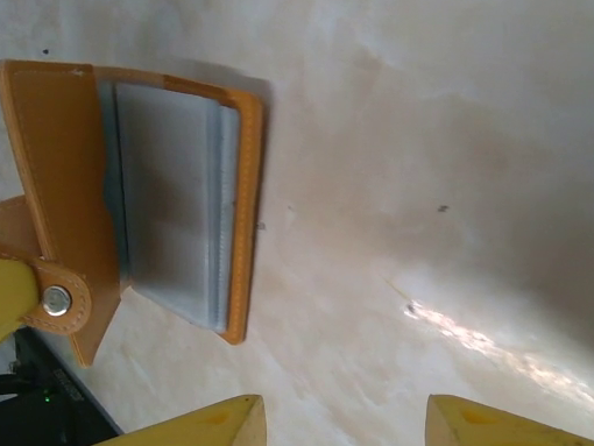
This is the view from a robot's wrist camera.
the snap stud from gripper fingertips (cm) = 10.9
fingertips to the grey-blue sleeves (cm) = 12.0
